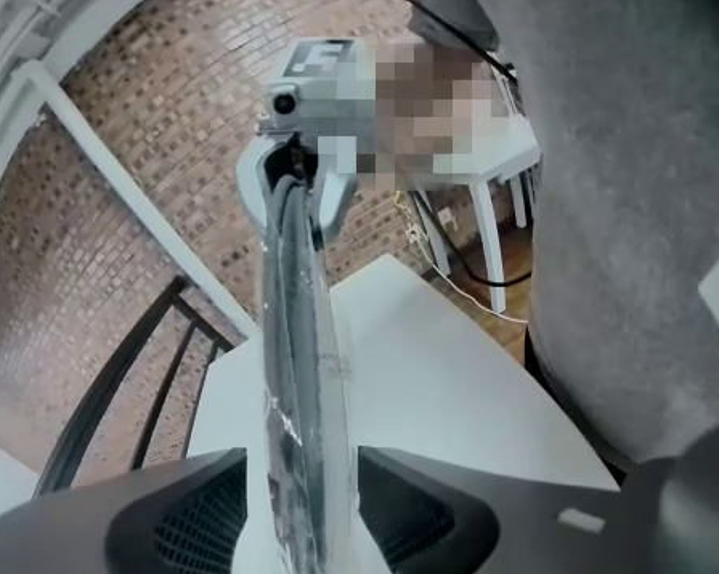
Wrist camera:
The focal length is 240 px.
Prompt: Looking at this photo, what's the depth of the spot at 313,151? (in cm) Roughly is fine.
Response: 19 cm or so.

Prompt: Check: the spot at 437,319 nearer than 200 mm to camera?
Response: Nope.

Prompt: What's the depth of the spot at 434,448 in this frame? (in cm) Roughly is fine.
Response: The spot at 434,448 sits about 24 cm away.

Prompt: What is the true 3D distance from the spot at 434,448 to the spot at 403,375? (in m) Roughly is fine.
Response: Roughly 0.11 m in a straight line.

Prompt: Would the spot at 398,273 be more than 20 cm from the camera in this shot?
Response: Yep.

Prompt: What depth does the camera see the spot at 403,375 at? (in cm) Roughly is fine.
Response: Looks like 34 cm.

